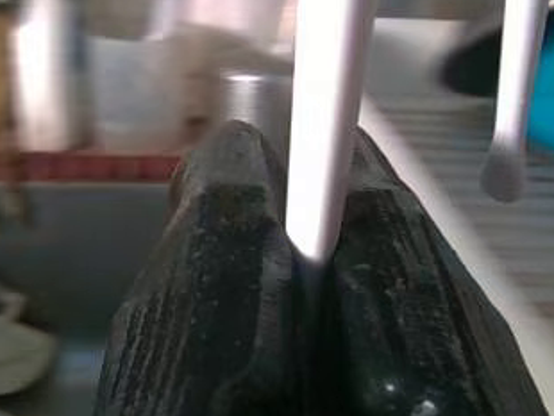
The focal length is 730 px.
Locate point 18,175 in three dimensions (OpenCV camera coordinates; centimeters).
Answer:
(-17.1, -2.1, 46.7)

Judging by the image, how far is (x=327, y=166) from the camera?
0.064 metres

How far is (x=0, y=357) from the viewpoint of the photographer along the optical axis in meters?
0.480

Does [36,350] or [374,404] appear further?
[36,350]

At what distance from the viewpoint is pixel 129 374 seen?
6.0cm

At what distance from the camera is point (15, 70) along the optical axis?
456 millimetres

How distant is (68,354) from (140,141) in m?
0.158

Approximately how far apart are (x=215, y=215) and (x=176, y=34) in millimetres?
413

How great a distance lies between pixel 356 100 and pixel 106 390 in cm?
3.2

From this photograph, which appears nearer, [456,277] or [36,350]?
[456,277]

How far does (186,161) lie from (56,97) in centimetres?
40.7

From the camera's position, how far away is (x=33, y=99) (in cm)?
46.1

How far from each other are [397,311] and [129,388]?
2.3cm

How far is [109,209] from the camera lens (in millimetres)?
483

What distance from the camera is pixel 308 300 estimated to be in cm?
7.1

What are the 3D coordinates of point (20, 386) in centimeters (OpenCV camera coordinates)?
(-16.8, 11.6, 47.8)

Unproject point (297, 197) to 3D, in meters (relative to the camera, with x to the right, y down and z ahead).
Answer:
(0.002, -0.001, 0.067)

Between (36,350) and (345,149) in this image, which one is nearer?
(345,149)

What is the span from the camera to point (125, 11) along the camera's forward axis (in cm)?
43.7

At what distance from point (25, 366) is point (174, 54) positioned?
23.1 centimetres

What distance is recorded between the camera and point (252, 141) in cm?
8.3
